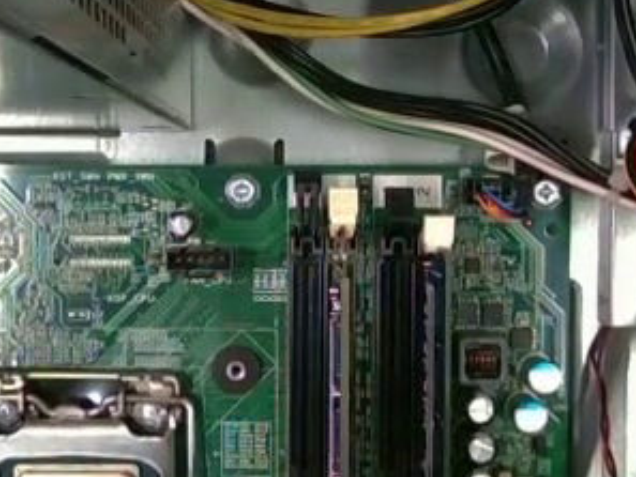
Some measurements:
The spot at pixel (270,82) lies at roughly 21.1 cm from the camera.
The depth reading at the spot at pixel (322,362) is 19.7 cm.
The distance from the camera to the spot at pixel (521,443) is 20.1 cm.
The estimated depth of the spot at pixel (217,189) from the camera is 20.4 cm.
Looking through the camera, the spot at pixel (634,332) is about 22.1 cm away.
